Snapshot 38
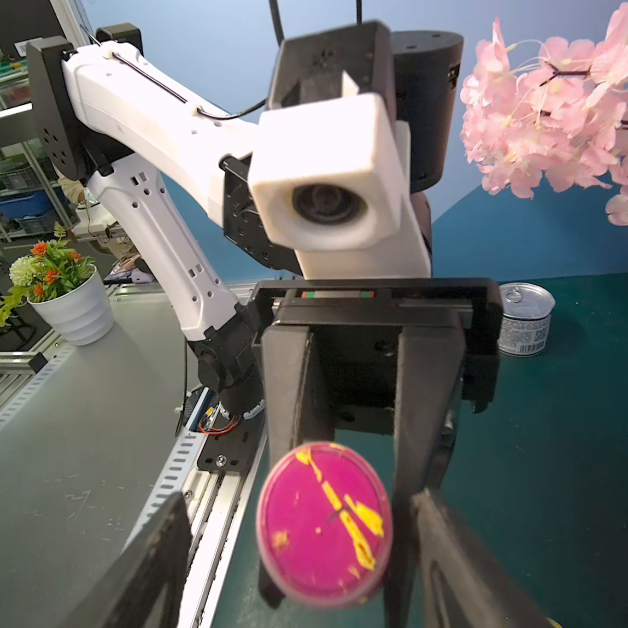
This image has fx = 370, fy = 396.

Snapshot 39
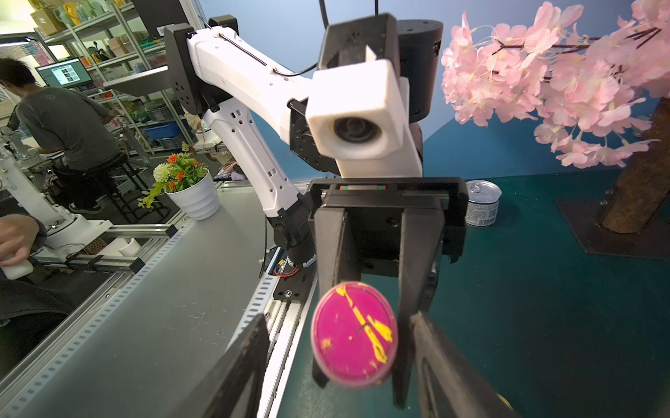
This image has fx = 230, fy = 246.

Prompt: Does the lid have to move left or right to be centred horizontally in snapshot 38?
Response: left

